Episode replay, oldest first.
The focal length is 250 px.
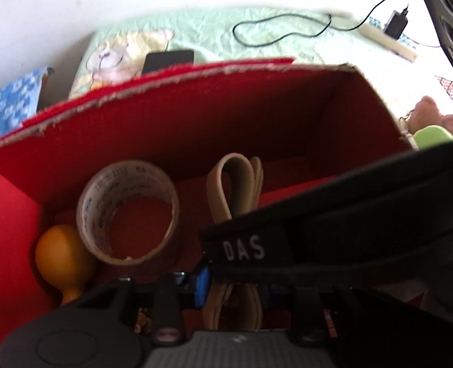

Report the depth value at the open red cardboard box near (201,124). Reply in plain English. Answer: Maybe 6.8 inches.
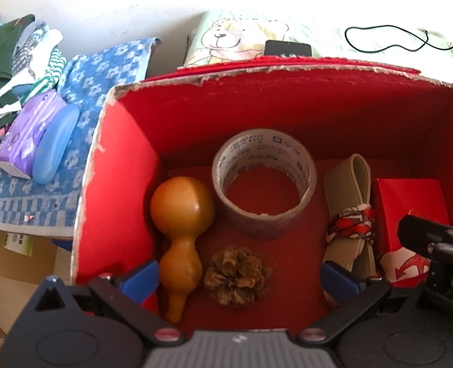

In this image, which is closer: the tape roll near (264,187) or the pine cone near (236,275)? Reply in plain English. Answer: The pine cone is the nearer one.
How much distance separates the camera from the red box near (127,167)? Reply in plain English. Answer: Roughly 6.9 inches.
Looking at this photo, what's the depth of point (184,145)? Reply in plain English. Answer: Somewhere near 9.0 inches.
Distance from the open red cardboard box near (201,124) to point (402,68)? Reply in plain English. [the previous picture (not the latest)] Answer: Around 19.7 inches.
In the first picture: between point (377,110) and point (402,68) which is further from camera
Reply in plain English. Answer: Point (402,68), it's more distant.
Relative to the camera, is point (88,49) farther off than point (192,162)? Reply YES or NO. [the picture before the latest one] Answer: YES.
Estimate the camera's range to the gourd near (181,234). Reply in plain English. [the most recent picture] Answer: It's 7.7 inches away.
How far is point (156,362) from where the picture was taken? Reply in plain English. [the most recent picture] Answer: 1.8 inches, roughly.
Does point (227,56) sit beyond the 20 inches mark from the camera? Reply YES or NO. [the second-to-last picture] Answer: NO.
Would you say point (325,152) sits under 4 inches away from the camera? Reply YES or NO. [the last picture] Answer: NO.
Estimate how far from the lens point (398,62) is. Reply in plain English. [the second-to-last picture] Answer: It's roughly 15.8 inches from the lens.
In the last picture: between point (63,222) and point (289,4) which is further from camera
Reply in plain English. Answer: Point (289,4) is farther.
